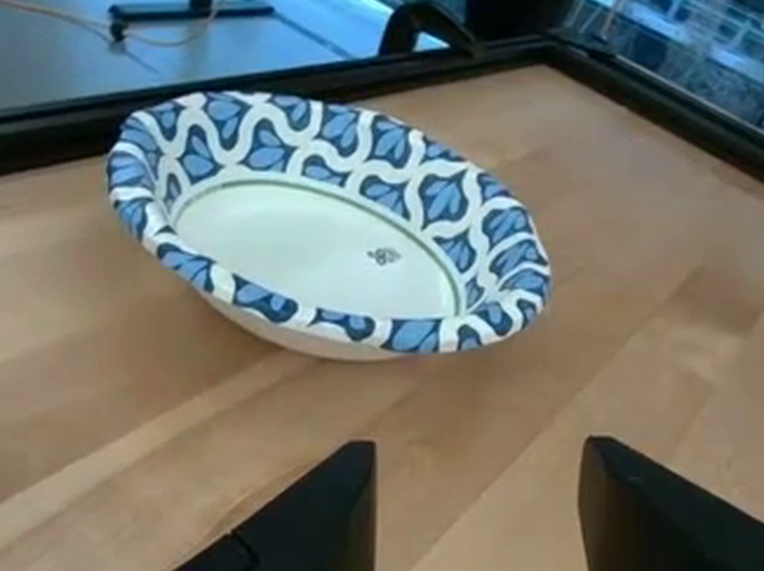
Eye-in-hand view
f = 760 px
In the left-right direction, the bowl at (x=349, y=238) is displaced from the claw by 40 millimeters left.
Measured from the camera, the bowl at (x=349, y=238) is 355 millimeters away.
